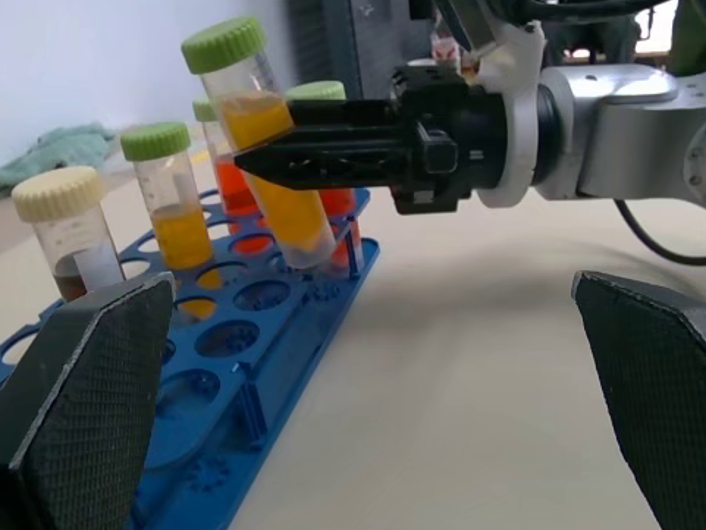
Could you estimate how far pixel (517, 16) is from the camera? (Unit: cm) I'd say 22.9 cm.
What depth does the camera see pixel (2, 151) at? (Unit: cm) Around 74.8 cm.
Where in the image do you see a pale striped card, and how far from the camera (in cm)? I can't tell, because I don't see any pale striped card.
Point to a yellow tube. (168, 207)
